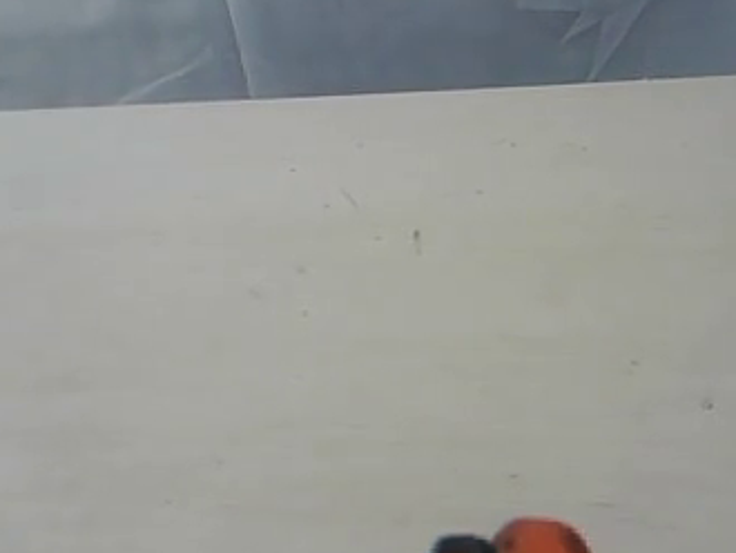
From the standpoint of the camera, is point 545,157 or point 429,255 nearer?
point 429,255

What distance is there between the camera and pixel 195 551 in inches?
14.88

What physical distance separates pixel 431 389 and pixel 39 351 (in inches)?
6.98

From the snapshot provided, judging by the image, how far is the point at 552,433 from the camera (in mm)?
401

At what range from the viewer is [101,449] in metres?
0.433

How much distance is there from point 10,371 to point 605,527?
265 millimetres

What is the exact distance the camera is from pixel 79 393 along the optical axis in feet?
1.528

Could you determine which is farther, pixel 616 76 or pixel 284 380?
pixel 616 76

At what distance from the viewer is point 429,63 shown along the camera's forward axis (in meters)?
0.803

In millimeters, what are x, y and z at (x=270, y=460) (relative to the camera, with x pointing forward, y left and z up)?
(412, 36, -68)

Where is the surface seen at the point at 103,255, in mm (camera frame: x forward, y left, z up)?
(561, 129, 10)

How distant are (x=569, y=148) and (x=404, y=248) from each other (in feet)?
0.427

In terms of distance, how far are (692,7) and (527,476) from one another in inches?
18.77

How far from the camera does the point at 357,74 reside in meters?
0.818

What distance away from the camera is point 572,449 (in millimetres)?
393

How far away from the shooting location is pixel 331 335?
475 millimetres

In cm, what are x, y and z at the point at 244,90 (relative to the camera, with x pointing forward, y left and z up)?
(84.2, 9.1, 13.8)

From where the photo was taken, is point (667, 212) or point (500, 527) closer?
point (500, 527)

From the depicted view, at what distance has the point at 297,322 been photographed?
0.489 m

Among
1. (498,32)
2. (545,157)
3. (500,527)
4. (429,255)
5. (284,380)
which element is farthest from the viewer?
(498,32)

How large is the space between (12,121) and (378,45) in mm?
251

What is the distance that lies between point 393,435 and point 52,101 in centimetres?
56.0

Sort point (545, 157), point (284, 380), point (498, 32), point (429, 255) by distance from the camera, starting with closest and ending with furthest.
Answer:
point (284, 380)
point (429, 255)
point (545, 157)
point (498, 32)
